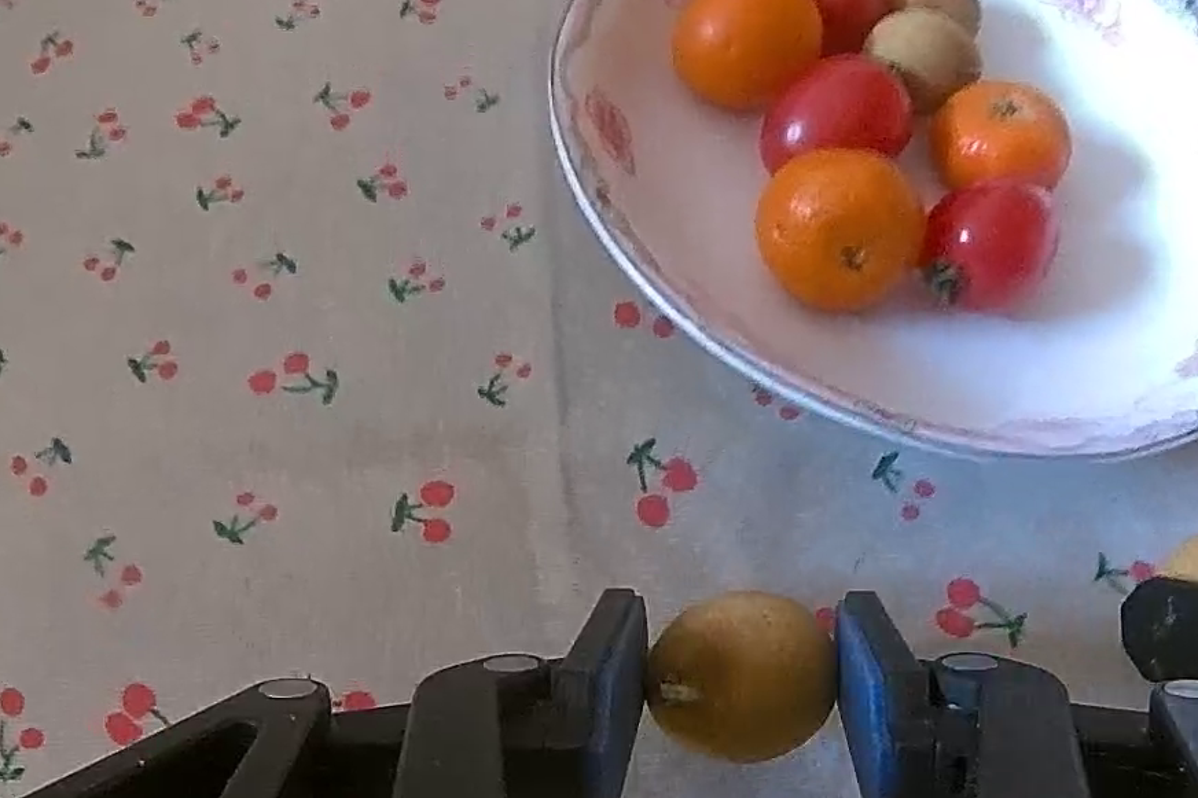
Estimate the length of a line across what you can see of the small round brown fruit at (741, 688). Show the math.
Physical size ≈ 2.5 cm
Edges: (741, 592), (741, 764)
Size in the image = 764 − 592 = 172 px
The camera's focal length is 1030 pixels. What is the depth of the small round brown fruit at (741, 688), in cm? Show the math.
Depth = focal length × physical size / size in the image = 1030 × 2.5 / 172 = 15.0 cm
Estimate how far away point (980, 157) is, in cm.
23.2
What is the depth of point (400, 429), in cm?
19.9
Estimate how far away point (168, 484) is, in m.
0.18
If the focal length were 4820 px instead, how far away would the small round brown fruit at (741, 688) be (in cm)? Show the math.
Depth = focal length × physical size / size in the image = 4820 × 2.5 / 172 = 70.1 cm
